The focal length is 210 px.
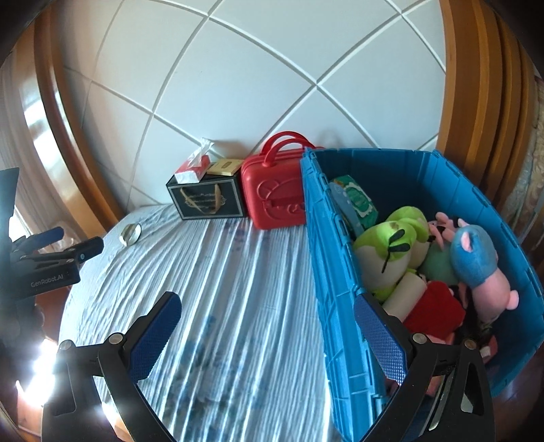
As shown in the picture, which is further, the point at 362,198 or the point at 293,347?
the point at 362,198

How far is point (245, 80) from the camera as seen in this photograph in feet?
1.746

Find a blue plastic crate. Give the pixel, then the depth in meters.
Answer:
[326,245], 0.280 meters

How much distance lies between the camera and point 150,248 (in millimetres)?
732

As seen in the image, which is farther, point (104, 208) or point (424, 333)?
point (104, 208)

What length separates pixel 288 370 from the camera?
397mm

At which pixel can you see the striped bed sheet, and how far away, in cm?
(221, 289), 57.3 cm

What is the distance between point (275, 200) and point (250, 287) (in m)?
0.261

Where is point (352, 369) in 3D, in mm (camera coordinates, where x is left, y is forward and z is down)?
(-85, 166, 138)

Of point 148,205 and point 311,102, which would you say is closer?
point 311,102

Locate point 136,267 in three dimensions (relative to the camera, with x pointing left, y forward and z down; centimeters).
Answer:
(49.3, 67.0, 13.2)

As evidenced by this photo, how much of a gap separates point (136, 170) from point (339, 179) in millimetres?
885

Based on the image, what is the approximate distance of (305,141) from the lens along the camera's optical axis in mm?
530

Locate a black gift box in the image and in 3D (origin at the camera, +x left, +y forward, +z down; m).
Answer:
[207,197], at (0.216, 0.721, -0.125)

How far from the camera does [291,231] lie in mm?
702

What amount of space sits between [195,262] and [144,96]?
2.177ft

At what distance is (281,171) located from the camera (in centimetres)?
55.7

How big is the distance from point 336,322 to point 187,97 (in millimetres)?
767

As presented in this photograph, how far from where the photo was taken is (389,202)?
1.796ft

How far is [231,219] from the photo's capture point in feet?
2.567

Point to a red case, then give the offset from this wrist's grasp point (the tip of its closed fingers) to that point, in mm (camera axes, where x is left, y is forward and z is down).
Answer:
[275,193], offset (-20, 467, -147)
